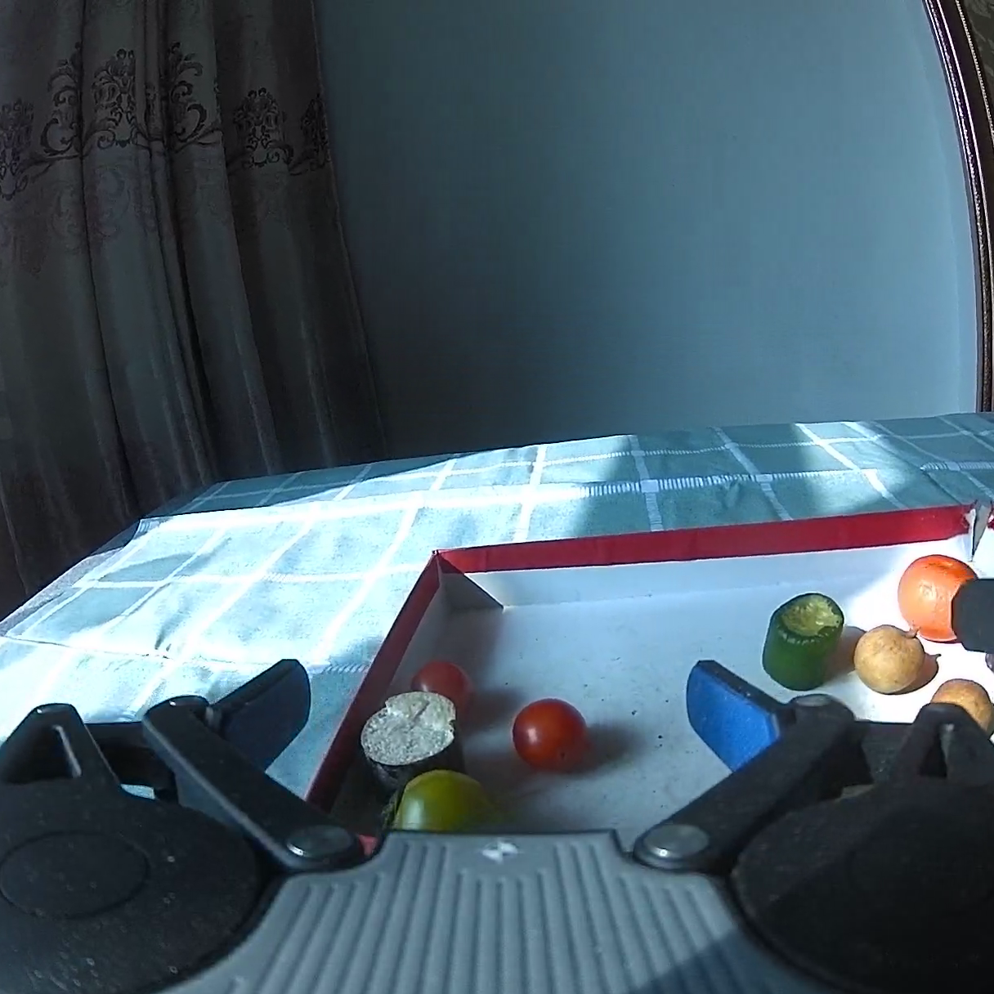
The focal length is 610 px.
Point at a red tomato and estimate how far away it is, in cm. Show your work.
Pixel: (549, 732)
Opposite edges: (512, 734), (588, 734)
Span in the image = 588 - 512 = 76 px
Actual span ≈ 2.7 cm
Depth = focal length · actual span / span in the image = 610 · 2.7 / 76 = 21.7 cm
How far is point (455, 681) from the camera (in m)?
0.236
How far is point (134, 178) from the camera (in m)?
0.671
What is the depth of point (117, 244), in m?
0.676
